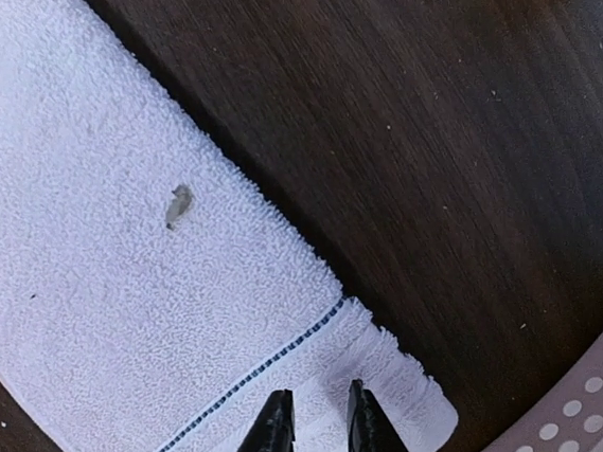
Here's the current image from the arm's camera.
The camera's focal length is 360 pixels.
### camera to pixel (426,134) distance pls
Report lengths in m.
It's about 0.122 m away.

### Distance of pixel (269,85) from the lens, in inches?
Its depth is about 4.7 in.

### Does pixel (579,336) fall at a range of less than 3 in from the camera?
No.

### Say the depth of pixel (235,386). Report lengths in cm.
I'd estimate 12.4 cm.

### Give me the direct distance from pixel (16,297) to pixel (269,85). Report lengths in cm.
Close to 13.4 cm.

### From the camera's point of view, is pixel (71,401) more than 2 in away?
Yes.

